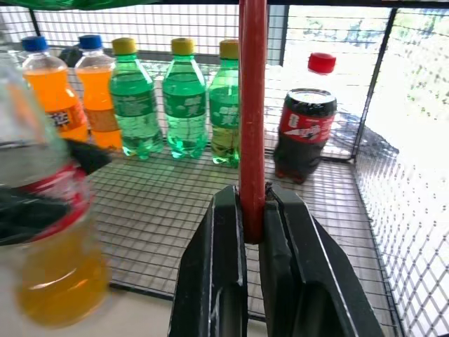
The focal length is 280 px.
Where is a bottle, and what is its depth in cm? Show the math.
Position in the image: (184, 83)
Edges: (182, 38), (186, 155)
Apparent span = sqrt((186 - 182)^2 + (155 - 38)^2) = 117 px
Actual span ≈ 15.3 cm
Depth = focal length * actual span / apparent span = 280 * 15.3 / 117 = 36.6 cm
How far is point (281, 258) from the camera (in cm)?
6.2
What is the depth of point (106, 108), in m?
0.387
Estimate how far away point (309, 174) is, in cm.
34.9
